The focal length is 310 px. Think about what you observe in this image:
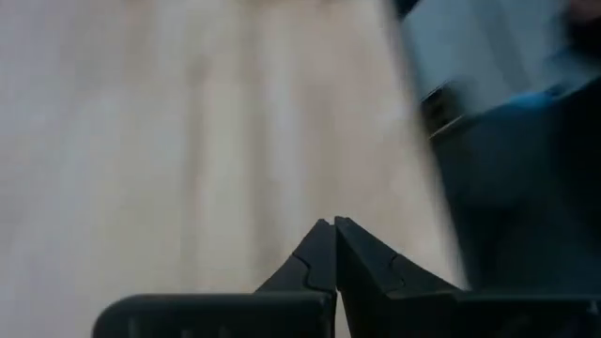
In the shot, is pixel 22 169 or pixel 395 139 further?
pixel 395 139

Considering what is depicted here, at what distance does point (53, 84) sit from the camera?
0.223 meters

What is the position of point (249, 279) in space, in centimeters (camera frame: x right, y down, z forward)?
(-3.8, 7.6, 21.6)

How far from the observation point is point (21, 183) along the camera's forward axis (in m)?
0.194

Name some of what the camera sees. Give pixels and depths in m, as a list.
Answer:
- table (282, 178): 0.252 m

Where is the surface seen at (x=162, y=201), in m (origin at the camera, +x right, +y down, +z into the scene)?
(-0.100, 0.021, 0.217)

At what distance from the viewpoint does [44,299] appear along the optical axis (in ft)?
0.579

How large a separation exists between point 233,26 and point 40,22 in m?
0.152

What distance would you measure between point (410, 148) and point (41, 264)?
1.009ft

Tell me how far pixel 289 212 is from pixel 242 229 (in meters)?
0.039

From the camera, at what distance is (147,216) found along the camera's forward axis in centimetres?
21.0

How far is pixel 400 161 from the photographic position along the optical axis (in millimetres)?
299

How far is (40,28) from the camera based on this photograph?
23.5cm

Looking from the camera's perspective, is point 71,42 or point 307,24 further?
point 307,24

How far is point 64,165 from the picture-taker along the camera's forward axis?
20.5 cm

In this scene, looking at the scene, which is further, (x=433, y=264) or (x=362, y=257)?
(x=433, y=264)

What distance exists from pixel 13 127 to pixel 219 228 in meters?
0.154

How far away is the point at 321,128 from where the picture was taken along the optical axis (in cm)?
28.5
